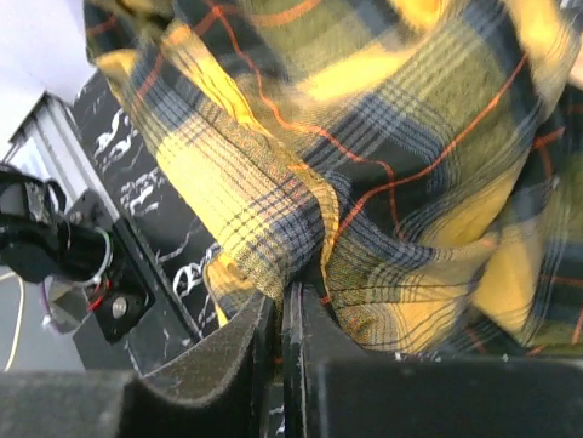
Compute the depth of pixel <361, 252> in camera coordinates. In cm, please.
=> around 16.1 centimetres
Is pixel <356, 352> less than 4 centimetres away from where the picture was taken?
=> nope
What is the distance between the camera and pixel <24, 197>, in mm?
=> around 436 millimetres
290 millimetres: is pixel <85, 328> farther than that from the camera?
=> yep
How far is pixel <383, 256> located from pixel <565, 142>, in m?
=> around 0.157 metres
